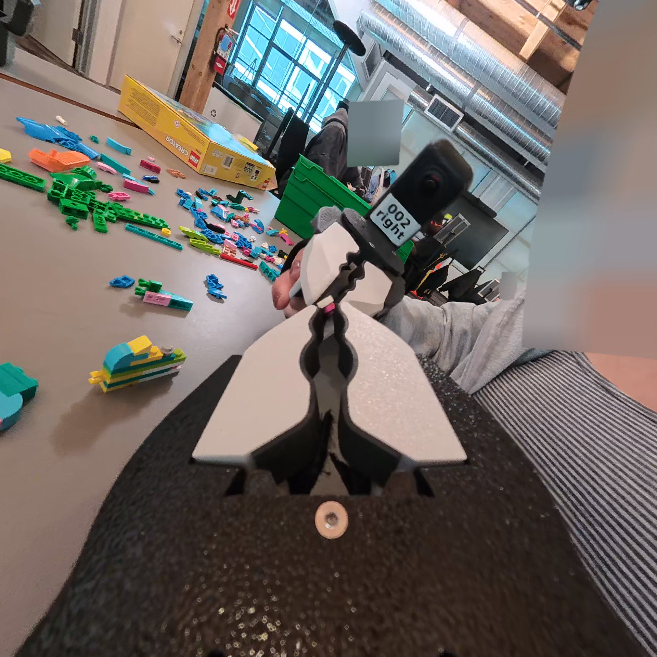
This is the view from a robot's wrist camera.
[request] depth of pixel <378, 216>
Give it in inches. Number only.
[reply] 9.8
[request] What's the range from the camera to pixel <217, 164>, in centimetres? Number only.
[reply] 52.4
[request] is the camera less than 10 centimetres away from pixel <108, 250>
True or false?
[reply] false
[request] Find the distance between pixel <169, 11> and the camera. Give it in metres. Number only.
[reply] 3.458
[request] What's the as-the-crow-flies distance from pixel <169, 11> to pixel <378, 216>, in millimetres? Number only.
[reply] 5427
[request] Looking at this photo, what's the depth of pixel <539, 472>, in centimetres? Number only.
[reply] 19.6
